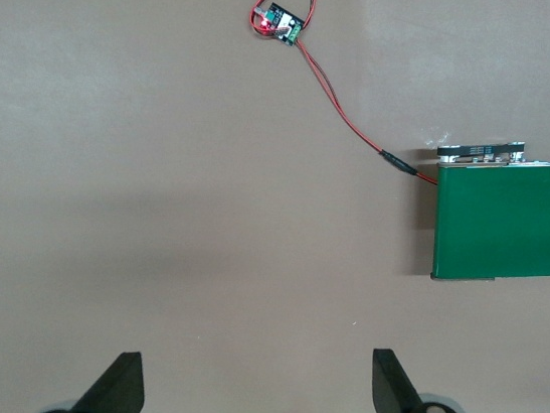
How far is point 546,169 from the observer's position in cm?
47.6

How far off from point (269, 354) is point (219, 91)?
0.412 m

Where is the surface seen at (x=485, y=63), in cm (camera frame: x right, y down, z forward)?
(28.4, -19.2, 51.7)

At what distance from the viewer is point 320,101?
1.762ft

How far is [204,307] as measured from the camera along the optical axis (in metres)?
0.613

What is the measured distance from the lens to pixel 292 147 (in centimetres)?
55.3

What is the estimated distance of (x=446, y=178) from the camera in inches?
19.13

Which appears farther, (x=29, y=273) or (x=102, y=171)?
(x=29, y=273)

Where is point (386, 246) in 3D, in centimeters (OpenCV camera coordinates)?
(16.7, 6.0, 57.9)

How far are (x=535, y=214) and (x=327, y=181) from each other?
27.3 centimetres

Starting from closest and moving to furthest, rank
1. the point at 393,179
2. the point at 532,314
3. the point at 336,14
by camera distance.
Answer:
the point at 336,14 → the point at 393,179 → the point at 532,314

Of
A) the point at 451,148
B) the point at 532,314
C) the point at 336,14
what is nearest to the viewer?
the point at 451,148

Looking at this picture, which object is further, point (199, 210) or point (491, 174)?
point (199, 210)

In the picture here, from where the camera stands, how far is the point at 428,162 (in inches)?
21.62

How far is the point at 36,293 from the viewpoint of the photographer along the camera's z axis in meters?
0.618

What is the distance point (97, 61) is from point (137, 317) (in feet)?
1.261

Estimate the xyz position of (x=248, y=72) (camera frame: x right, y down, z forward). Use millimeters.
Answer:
(-35, -183, 533)

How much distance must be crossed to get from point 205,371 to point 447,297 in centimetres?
40.6

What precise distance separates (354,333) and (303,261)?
0.148 m

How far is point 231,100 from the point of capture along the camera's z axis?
542 mm

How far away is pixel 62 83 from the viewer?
546mm

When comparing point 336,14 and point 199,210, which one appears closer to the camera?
point 336,14

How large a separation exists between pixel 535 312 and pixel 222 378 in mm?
511
